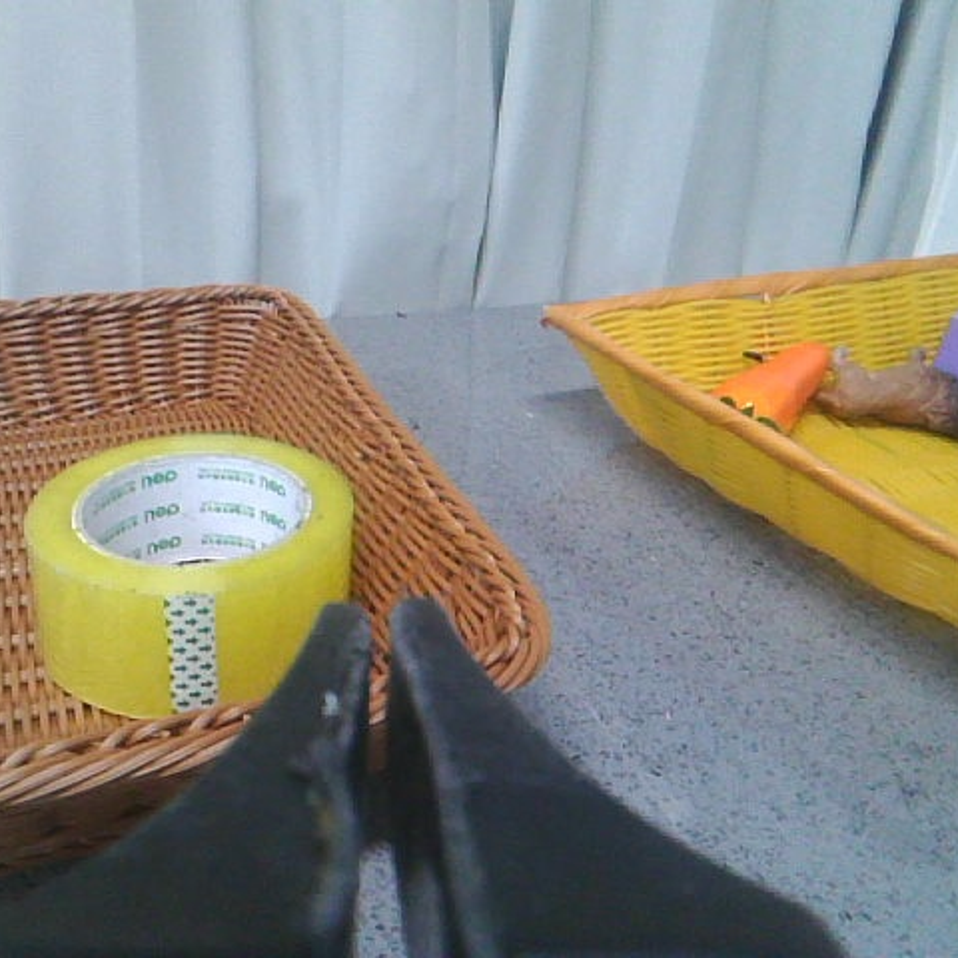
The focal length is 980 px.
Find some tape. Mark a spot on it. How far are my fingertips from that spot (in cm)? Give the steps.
Where the fingertips would meet: at (373, 719), depth ≈ 11.6 cm
Tape: at (128, 593), depth ≈ 29.3 cm
Ahead = object depth - fingertip depth = 29.3 - 11.6 = 17.7 cm
Right of the fingertips ≈ -7.3 cm
Down from the fingertips ≈ 1.3 cm
Straight-line distance = sqrt(ahead^2 + right^2 + down^2) = sqrt(17.7^2 + (-7.3)^2 + 1.3^2) = 19.2 cm
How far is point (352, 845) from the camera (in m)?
0.063
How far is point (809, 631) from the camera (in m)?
0.397
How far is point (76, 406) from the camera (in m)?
0.512
